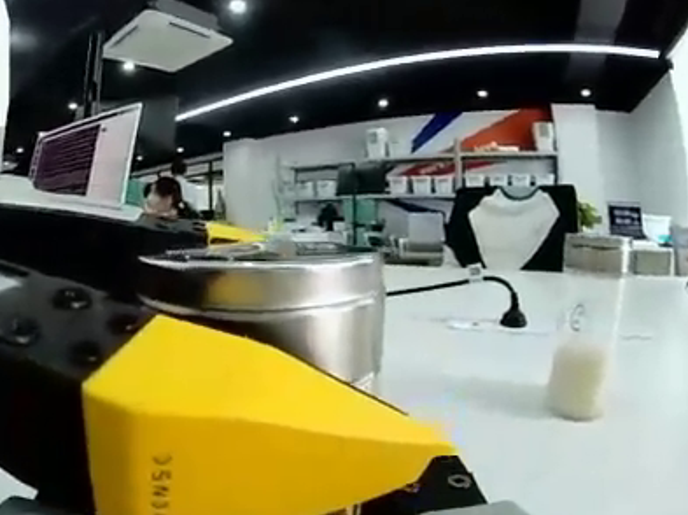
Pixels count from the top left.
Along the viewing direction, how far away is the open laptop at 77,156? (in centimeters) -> Its depth is about 58.2 centimeters.
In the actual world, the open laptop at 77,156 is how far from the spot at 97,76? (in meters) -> Roughly 0.207 meters.
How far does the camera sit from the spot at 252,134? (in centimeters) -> Somewhere near 557.6 centimeters.
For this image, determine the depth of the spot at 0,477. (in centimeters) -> The spot at 0,477 sits about 10.4 centimeters away.
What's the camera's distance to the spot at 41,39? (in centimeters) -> About 48.8 centimeters.
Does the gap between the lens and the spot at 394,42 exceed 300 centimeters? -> Yep
